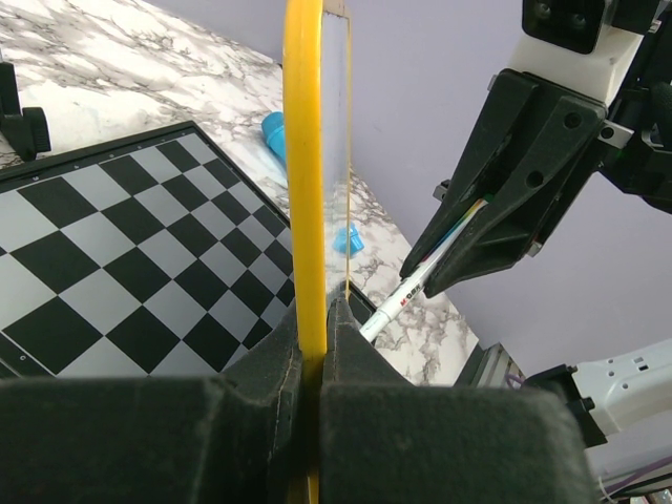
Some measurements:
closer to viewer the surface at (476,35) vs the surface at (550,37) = surface at (550,37)
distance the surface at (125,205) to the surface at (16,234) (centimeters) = 8.2
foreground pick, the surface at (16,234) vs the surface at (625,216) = surface at (16,234)
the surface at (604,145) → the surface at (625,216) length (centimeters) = 54.8
